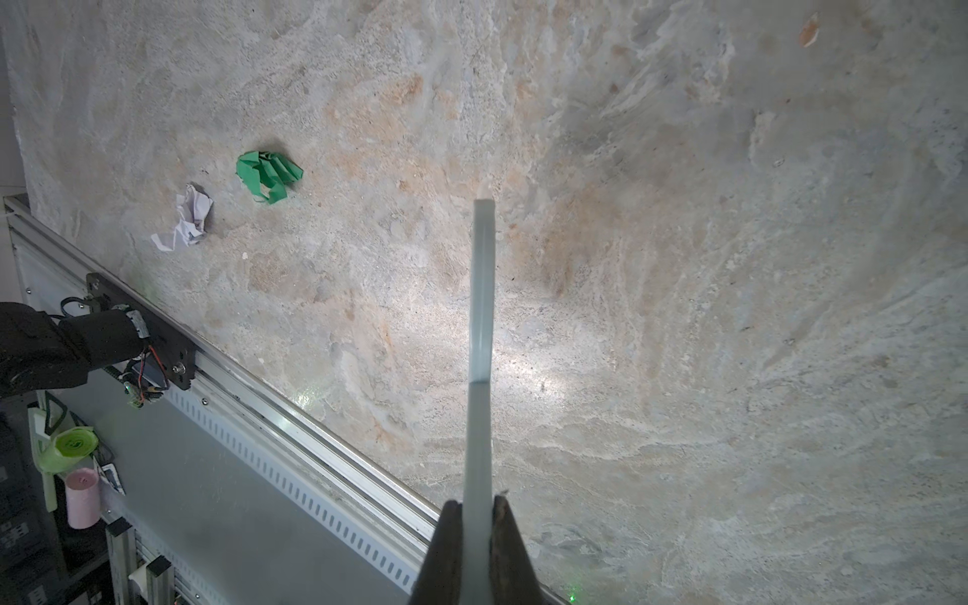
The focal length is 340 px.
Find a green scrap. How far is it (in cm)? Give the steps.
Pixel: (267, 171)
Edge pixels: (243, 154), (284, 187)
Span in pixels = sqrt((284 - 243)^2 + (187 - 154)^2) = 53 px
True span: about 4.3 cm
Distance = focal length * true span / span in pixels = 340 * 4.3 / 53 = 27.6 cm
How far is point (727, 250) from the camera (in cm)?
20.0
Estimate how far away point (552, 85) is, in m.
0.21
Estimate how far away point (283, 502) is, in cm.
43.8
